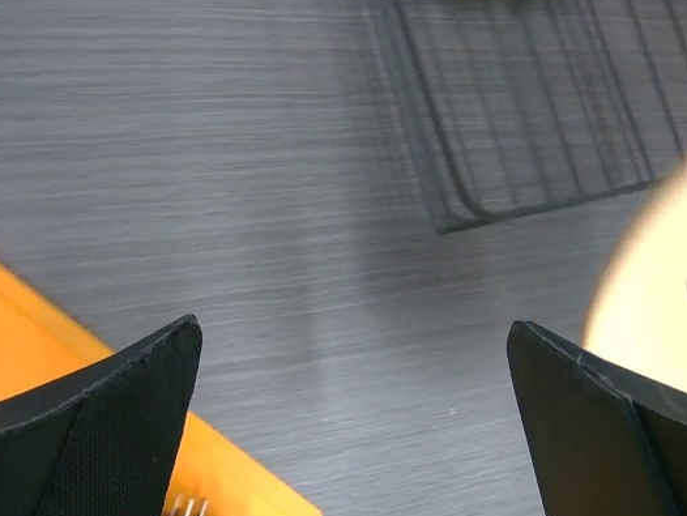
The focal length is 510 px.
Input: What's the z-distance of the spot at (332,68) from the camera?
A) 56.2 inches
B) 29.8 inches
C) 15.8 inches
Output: C
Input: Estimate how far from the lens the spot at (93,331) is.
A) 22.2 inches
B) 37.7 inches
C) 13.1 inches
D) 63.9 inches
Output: C
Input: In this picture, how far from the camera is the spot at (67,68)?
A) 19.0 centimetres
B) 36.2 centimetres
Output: B
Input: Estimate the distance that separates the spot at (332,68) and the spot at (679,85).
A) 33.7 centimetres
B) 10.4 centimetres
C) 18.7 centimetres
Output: A
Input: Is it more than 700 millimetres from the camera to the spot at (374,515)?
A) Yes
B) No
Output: B
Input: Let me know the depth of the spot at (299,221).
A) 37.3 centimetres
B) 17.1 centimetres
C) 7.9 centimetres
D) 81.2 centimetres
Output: A
